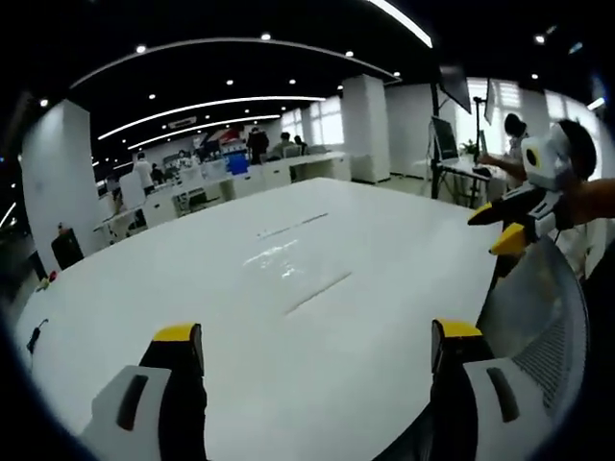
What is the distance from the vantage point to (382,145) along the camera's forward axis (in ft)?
14.545

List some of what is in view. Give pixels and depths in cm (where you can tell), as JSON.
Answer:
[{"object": "white table", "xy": [365, 230], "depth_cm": 58.5}, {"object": "thin strip", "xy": [293, 226], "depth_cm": 67.3}, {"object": "clear resealable bag", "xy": [288, 274]}]

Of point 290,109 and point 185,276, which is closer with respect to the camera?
point 185,276

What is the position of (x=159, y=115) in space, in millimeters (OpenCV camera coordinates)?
(-3863, -2901, 3411)

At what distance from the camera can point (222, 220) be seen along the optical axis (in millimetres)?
811

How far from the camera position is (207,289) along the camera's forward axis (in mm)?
398

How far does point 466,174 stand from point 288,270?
0.822 meters

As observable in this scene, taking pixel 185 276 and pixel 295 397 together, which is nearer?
pixel 295 397

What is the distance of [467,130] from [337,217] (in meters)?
4.497

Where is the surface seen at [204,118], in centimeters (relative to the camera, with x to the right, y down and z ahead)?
(-348.1, -358.1, 510.6)

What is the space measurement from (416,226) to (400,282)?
28.5cm

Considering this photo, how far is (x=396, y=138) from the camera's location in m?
4.655

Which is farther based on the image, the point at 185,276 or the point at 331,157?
the point at 331,157

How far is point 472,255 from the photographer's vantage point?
1.289 feet

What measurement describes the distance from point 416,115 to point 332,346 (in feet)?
17.817

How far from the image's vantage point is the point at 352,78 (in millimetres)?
3891

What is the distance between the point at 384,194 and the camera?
36.14 inches

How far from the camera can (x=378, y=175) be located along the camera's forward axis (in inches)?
180.49
